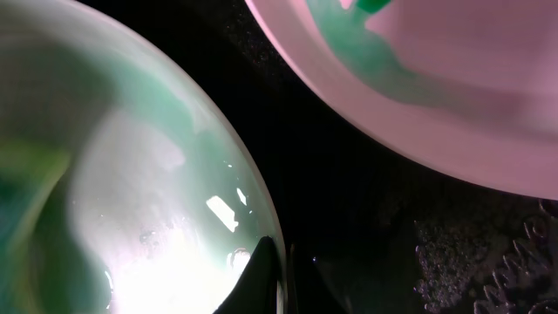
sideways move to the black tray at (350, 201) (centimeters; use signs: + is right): 2.5
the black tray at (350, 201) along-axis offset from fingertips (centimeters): 0.9
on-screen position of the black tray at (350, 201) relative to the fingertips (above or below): above
